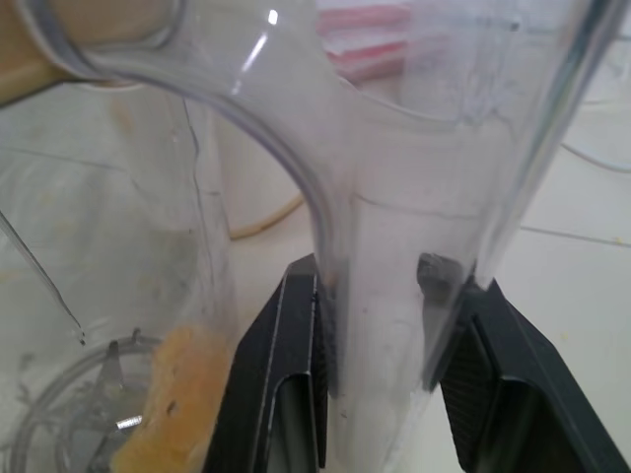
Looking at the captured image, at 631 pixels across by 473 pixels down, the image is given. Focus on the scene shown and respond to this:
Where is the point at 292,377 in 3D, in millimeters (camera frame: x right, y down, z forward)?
(-3, 22, 61)

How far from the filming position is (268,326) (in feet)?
0.222

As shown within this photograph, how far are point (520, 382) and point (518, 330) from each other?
0.011m

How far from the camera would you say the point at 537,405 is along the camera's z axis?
60mm

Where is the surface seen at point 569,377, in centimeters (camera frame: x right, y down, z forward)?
(4.1, 2.3, 6.2)

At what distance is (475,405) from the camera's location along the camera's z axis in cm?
6.6

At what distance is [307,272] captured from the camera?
3.07 inches

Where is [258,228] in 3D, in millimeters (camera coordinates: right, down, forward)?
(-23, -3, 168)

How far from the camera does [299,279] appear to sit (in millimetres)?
76

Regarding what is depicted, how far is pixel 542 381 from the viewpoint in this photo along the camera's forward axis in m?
0.060

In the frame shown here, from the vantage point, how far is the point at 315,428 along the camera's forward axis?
6.8cm

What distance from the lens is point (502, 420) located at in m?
0.063

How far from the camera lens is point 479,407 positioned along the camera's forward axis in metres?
0.065
